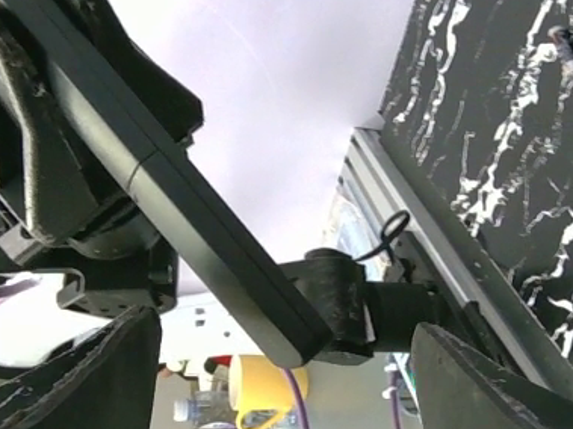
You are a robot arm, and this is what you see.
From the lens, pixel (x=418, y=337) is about 14.0 centimetres away.
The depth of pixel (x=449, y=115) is 54.7 centimetres.
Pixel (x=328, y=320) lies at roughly 45.1 centimetres from the camera.
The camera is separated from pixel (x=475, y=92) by 51.2 centimetres.
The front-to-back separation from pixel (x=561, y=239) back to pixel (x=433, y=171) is 17.6 centimetres.
